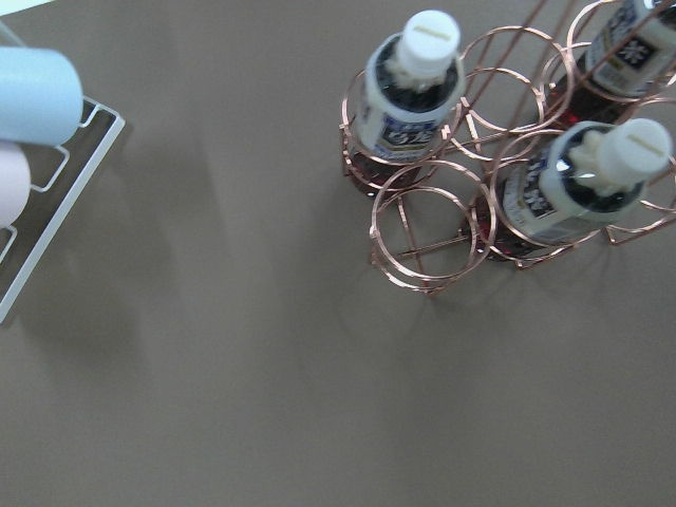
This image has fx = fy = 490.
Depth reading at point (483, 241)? Roughly 0.409m.
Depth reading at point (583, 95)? Roughly 0.396m.
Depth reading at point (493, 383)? Roughly 0.434m.
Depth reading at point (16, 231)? Roughly 0.474m.
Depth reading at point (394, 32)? Roughly 0.507m.
